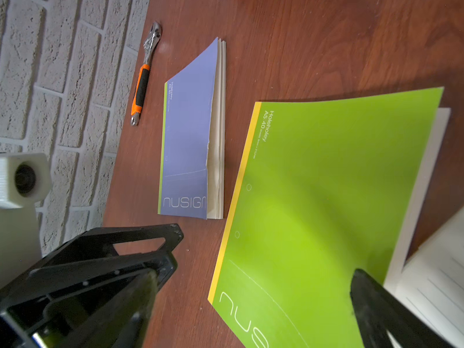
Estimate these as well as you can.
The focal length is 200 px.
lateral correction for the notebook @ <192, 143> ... left
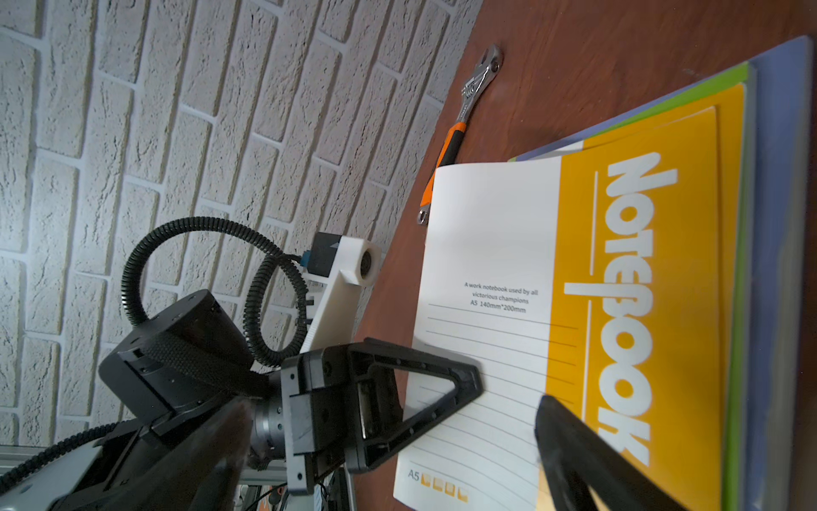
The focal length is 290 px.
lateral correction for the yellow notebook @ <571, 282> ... right
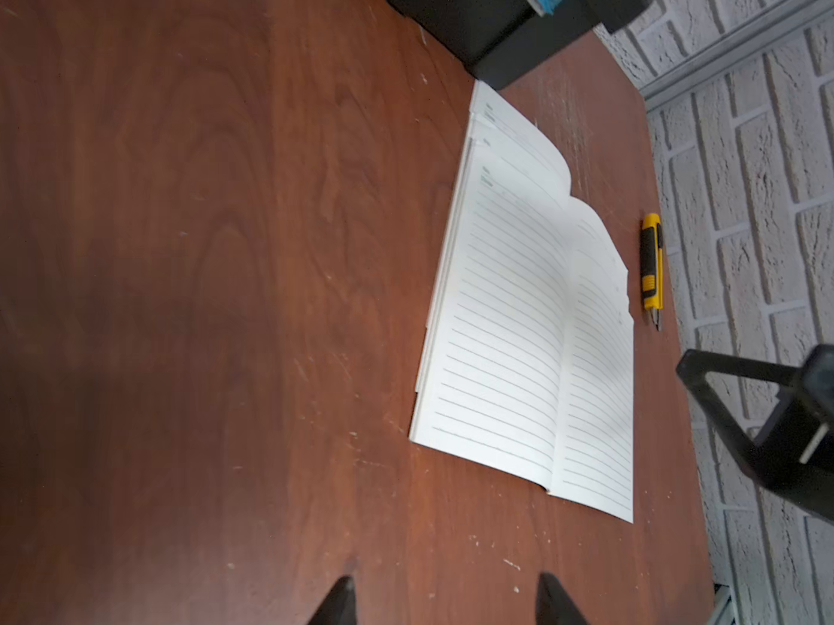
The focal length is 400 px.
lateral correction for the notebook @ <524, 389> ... right
